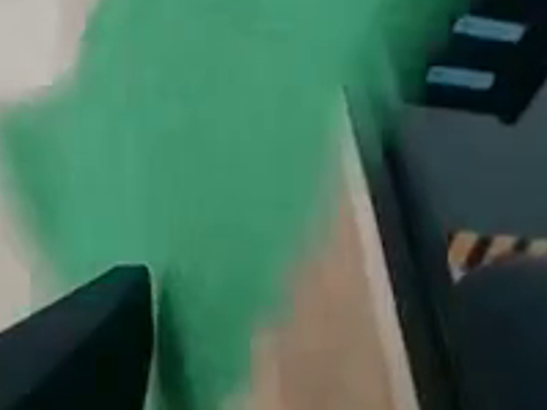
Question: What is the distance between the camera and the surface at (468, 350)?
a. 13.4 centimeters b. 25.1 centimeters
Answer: b.

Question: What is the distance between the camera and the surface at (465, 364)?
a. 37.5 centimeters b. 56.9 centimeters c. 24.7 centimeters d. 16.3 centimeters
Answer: c.

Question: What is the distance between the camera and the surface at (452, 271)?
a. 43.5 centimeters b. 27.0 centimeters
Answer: b.

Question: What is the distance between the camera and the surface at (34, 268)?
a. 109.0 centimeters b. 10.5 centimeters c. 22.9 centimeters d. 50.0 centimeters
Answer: c.

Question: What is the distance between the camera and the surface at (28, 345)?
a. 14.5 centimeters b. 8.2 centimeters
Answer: b.

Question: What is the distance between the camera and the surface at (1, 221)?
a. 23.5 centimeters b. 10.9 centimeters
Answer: a.

